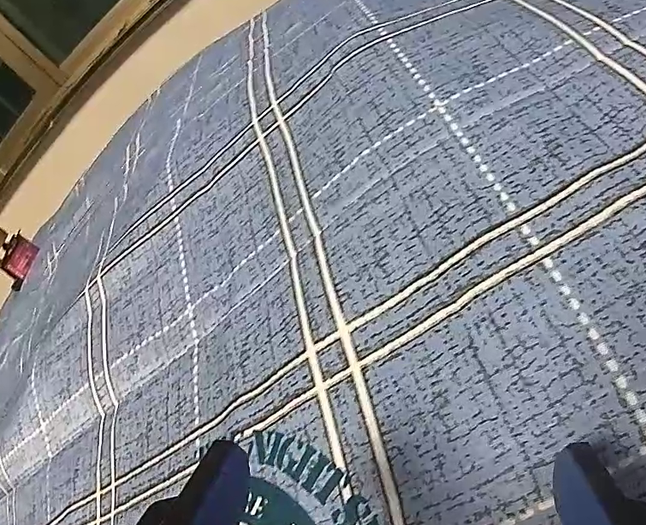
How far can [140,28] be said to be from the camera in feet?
3.96

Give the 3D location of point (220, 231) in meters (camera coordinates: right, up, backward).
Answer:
(-0.055, 0.017, -0.276)

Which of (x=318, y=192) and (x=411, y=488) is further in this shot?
(x=318, y=192)

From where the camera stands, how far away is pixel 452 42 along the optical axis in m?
0.23

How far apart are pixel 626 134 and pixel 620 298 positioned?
0.07 meters

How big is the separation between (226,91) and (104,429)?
0.23 meters

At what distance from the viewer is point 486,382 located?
5.53 inches

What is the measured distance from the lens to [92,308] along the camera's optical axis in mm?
316

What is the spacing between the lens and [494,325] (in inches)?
5.91

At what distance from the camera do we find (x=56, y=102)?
4.333 feet

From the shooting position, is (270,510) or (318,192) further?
(318,192)

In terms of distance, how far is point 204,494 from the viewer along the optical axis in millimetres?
92

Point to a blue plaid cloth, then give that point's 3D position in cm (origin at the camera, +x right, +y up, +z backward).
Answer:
(598,200), at (8.5, 2.1, -14.8)

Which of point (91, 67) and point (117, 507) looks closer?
point (117, 507)

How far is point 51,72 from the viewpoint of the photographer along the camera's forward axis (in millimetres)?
1332

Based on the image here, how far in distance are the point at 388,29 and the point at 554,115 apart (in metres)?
0.12

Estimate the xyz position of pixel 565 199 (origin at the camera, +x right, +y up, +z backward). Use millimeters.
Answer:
(78, 22, -157)

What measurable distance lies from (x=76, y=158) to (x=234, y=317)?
4.517 feet
